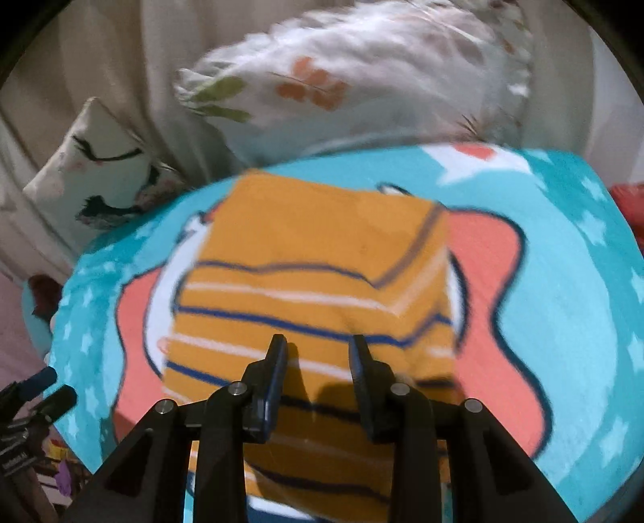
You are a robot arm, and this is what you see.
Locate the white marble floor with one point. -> no white marble floor in view
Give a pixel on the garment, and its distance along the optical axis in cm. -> (314, 282), 14.8 cm
